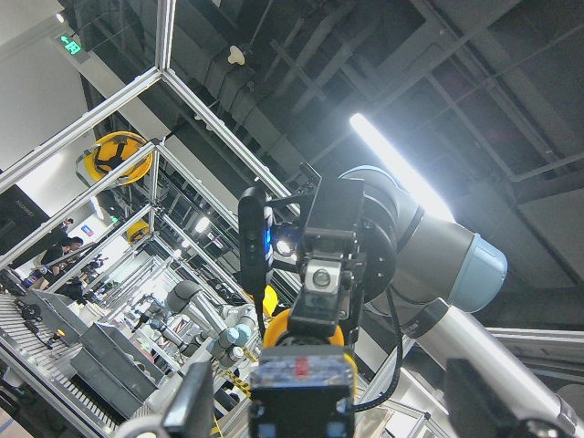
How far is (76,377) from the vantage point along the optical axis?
5.442ft

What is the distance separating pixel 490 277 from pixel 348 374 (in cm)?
27.7

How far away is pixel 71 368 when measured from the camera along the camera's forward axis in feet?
5.602

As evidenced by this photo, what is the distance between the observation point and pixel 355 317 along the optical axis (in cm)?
26.3

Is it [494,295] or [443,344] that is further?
[443,344]

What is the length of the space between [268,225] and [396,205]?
0.470 ft

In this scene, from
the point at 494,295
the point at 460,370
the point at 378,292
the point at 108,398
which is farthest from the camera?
the point at 108,398

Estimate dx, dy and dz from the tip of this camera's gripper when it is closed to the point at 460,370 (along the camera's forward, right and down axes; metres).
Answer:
(-0.013, 0.045, -0.005)

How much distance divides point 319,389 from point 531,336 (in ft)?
3.227

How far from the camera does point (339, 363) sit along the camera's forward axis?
0.200 metres

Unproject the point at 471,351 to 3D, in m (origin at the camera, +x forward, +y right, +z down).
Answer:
(0.511, 0.214, 0.158)

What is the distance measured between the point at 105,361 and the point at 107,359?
12 mm

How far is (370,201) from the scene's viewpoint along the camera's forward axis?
353mm

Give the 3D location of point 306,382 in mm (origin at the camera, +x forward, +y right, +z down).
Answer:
(189, 5, 72)

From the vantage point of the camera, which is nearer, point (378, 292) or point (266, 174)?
point (378, 292)

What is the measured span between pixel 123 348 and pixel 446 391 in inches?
84.77

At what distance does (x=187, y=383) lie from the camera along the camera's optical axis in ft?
0.436

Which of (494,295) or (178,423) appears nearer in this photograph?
(178,423)

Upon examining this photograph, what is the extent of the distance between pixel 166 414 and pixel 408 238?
1.087 ft

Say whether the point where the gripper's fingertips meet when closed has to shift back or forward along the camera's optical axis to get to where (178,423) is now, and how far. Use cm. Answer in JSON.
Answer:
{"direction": "back", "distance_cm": 4.4}

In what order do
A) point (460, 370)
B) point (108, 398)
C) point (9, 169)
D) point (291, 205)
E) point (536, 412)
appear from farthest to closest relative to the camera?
point (108, 398) > point (9, 169) > point (536, 412) > point (291, 205) > point (460, 370)

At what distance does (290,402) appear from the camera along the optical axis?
7.37 inches

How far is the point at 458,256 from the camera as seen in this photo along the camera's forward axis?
16.15 inches

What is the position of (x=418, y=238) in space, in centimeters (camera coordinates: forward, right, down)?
(41.2, 12.0, 1.7)

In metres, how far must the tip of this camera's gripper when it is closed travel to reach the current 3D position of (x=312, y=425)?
0.043

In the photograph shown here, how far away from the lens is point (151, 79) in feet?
4.044

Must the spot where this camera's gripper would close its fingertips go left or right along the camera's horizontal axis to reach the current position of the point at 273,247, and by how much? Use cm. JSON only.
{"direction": "left", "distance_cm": 3.0}
